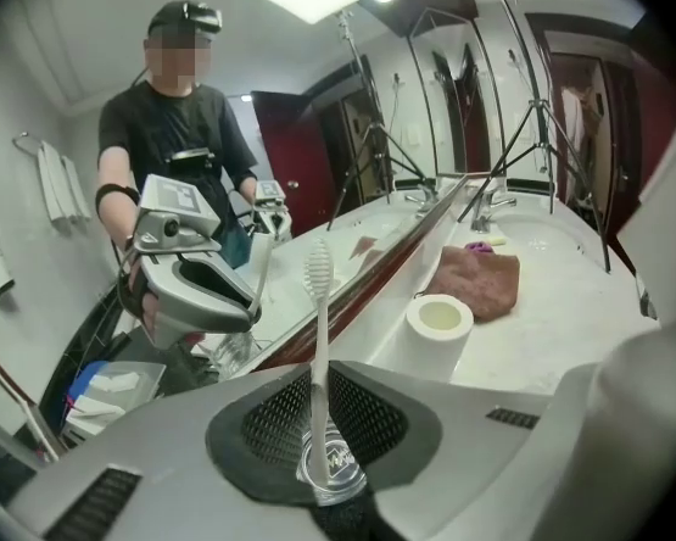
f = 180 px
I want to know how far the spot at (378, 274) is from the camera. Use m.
0.230m
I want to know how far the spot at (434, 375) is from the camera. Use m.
0.169m
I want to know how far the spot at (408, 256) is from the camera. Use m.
0.290m
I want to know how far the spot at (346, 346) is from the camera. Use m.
0.196m
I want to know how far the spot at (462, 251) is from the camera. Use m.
0.353m
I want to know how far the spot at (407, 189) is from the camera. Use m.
1.385m
